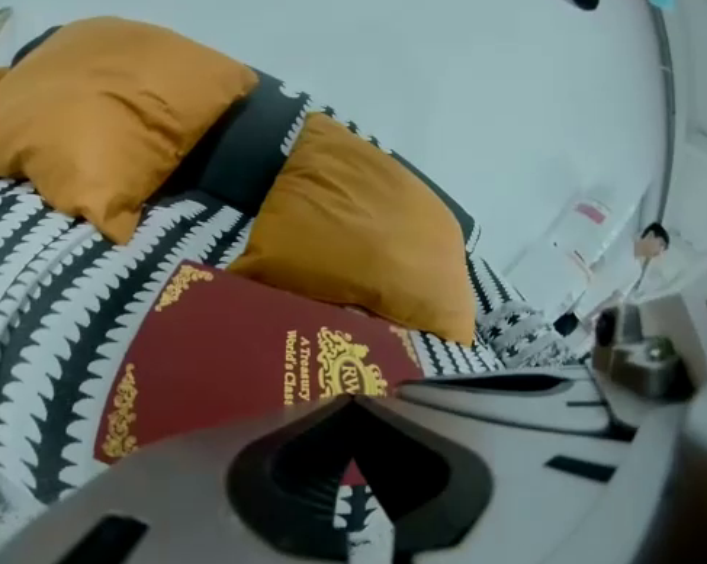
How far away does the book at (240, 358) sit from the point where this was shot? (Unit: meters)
about 0.144 m
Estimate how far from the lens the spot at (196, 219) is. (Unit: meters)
about 0.312 m
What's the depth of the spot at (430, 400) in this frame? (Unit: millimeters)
about 83 mm
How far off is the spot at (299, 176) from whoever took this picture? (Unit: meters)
about 0.306 m
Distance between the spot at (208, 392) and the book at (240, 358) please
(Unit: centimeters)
about 3.3 cm
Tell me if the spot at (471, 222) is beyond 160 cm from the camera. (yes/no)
no
